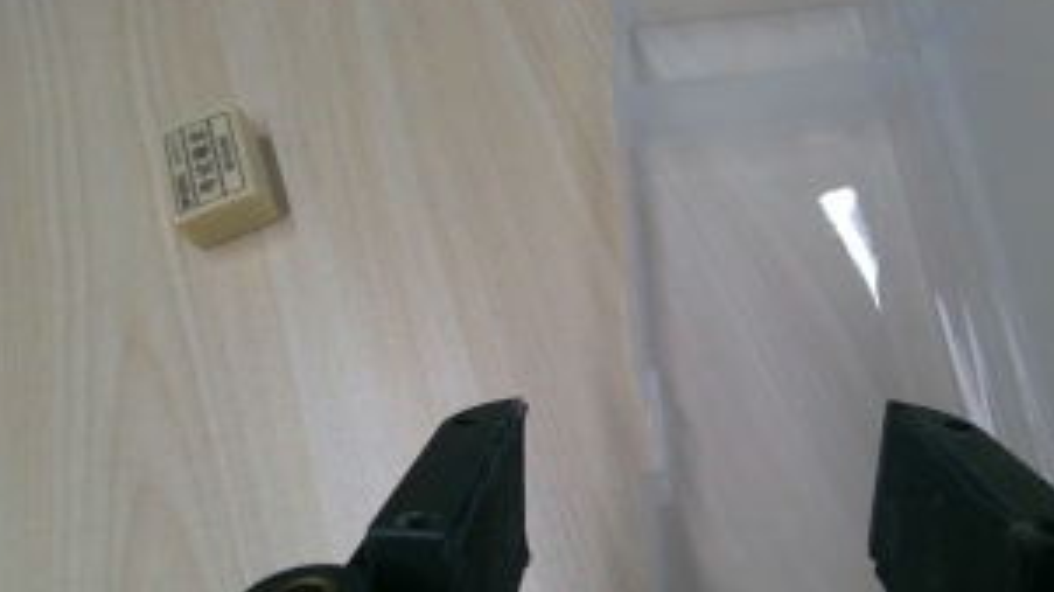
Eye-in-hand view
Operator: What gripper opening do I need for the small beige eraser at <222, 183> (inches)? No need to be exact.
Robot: 1 in
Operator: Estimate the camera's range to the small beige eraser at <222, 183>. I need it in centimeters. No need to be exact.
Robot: 19 cm
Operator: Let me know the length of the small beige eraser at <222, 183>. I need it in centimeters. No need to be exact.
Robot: 3 cm
